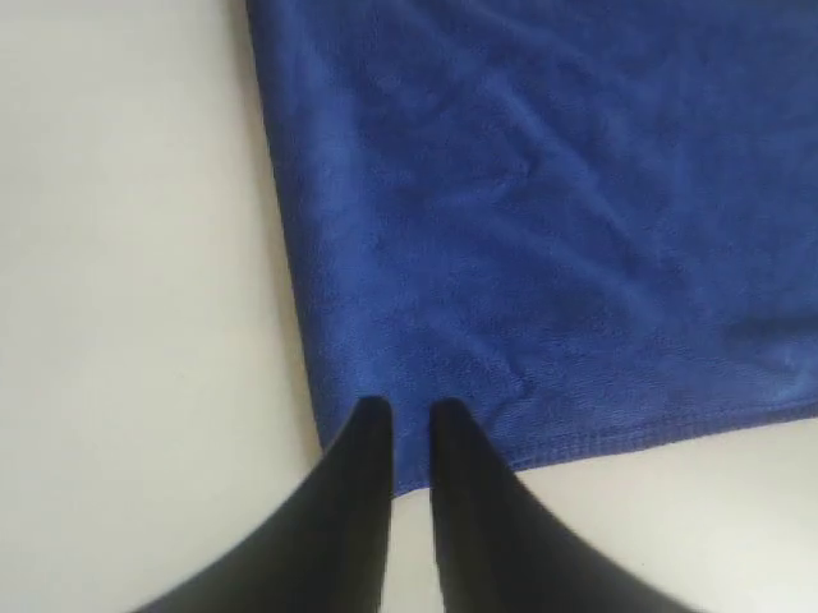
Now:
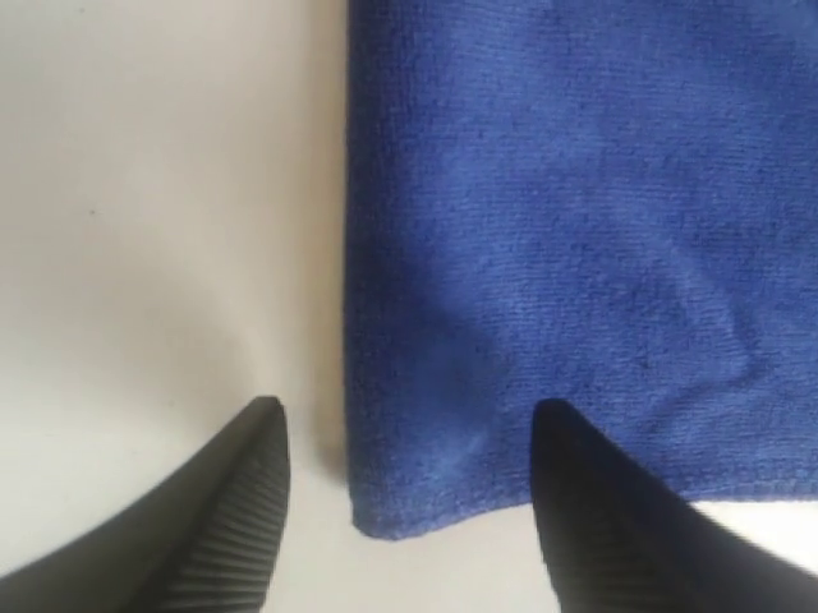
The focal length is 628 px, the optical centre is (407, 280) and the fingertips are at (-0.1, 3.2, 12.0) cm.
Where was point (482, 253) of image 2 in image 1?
[372, 355]
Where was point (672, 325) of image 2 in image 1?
[477, 372]
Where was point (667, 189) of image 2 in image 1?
[456, 308]
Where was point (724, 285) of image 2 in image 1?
[498, 348]
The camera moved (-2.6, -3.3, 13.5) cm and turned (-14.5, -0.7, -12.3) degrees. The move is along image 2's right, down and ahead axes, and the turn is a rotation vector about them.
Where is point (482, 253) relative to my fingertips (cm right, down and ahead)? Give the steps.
Match in image 1: (372, 355)
Lens distortion: small
Corrected for the turn = (372, 355) rotated by (14.5, 0.7, 12.3) degrees = (381, 188)
Shift in x = 381 - 482 = -101 px
Pixels from centre = 381 - 407 = -26 px
Depth = (focal length * move right - pixels from centre * move ahead) / shift = (628 * (-2.6) - (-26) * 13.5) / (-101) = (-1632.8 - (-351)) / (-101) = -1281.8 / (-101) = 12.7 cm
Right of the camera = (x - centre x) * depth / focal length = (482 - 407) * 12.7 / 628 = 1.5 cm
Down from the camera = (y - centre y) * depth / focal length = (253 - 280) * 12.7 / 628 = -0.5 cm
From the fingertips = (right, down, depth) - fingertips = (1.5, -0.5, 12.7) - (-0.1, 3.2, 12.0) = (1.6, -3.7, 0.7) cm
Between the fingers? no
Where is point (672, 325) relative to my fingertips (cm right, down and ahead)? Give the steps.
Match in image 1: (477, 372)
Lens distortion: small
Corrected for the turn = (477, 372) rotated by (14.5, 0.7, 12.3) degrees = (480, 227)
Shift in x = 480 - 672 = -192 px
Pixels from centre = 480 - 407 = 73 px
Depth = (focal length * move right - pixels from centre * move ahead) / shift = (628 * (-2.6) - 73 * 13.5) / (-192) = (-1632.8 - 985.5) / (-192) = -2618.3 / (-192) = 13.6 cm
Right of the camera = (x - centre x) * depth / focal length = (672 - 407) * 13.6 / 628 = 5.7 cm
Down from the camera = (y - centre y) * depth / focal length = (325 - 280) * 13.6 / 628 = 1.0 cm
From the fingertips = (right, down, depth) - fingertips = (5.7, 1.0, 13.6) - (-0.1, 3.2, 12.0) = (5.8, -2.2, 1.6) cm
Between the fingers? no
